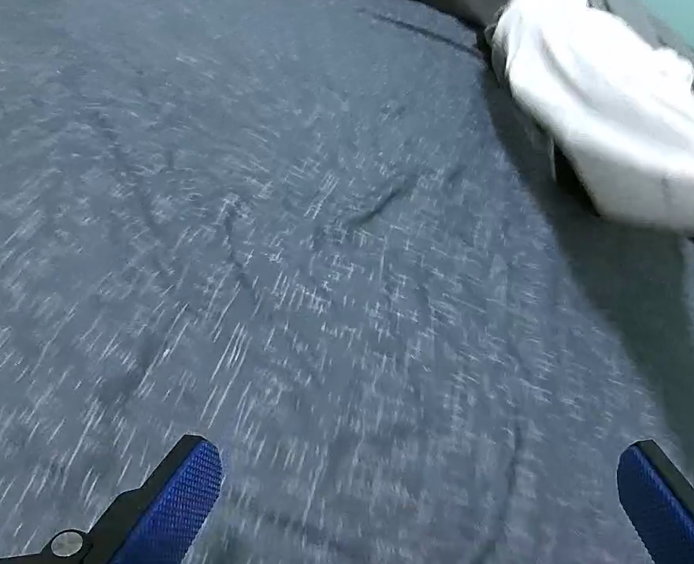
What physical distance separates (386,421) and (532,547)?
100 mm

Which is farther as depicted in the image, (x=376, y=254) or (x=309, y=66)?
(x=309, y=66)

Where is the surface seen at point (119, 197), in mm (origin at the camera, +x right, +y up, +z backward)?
(-133, 49, -257)

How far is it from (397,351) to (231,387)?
0.298ft

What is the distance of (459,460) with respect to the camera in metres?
0.225

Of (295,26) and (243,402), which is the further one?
(295,26)

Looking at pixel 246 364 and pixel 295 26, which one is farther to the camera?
pixel 295 26

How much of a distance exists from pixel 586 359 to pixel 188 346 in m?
0.252

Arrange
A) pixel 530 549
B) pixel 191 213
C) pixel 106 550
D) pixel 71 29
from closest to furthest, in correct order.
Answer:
pixel 106 550 < pixel 530 549 < pixel 191 213 < pixel 71 29

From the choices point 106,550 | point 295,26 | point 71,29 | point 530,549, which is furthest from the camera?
point 295,26

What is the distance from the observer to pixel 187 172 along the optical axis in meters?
0.288

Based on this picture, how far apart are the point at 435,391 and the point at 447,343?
34mm

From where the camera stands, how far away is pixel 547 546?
20.5cm

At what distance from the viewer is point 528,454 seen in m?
0.237

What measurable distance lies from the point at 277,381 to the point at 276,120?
216mm

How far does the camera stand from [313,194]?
313 mm

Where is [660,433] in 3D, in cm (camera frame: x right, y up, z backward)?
(21.7, -10.7, -27.7)

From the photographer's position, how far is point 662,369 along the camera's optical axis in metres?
0.323

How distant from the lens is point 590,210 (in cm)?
44.9

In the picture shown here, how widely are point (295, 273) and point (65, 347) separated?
0.129 m

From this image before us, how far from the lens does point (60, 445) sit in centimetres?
17.0

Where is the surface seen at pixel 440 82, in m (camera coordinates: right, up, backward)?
(0.101, 0.228, -0.511)

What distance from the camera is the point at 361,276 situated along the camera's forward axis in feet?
0.922
